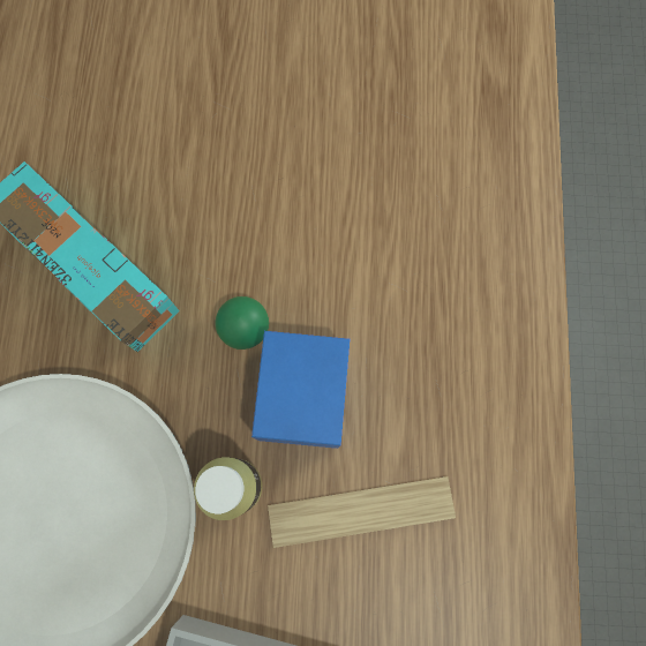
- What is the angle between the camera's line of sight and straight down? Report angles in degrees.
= 13
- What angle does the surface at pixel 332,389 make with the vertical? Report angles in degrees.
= 90
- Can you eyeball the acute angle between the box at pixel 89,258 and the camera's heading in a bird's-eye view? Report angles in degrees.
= 50
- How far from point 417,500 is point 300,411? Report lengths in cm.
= 12.4
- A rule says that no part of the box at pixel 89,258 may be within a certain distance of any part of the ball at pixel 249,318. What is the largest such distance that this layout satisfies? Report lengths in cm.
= 3.6
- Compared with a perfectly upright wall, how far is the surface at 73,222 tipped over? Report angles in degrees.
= 90
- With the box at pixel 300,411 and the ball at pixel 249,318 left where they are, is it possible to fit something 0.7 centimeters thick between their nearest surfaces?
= No
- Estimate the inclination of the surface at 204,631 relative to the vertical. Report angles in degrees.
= 1
